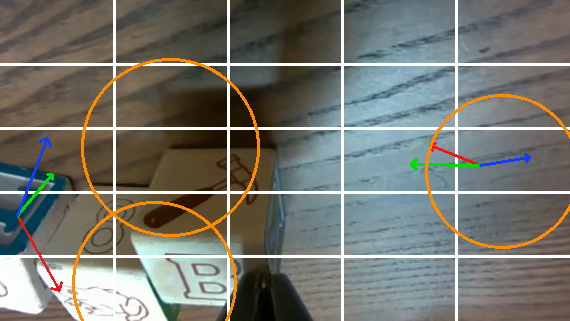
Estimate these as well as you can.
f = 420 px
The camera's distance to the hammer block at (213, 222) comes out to 9.1 cm.
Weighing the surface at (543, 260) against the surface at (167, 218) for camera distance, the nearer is the surface at (167, 218).
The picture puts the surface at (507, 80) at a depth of 9.0 cm.
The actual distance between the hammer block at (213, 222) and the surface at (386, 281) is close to 7.8 cm.
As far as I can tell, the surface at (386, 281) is 14.4 cm from the camera.
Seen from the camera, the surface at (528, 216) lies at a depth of 11.6 cm.
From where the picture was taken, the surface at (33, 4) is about 8.7 cm away.
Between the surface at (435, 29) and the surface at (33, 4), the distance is 8.6 cm.
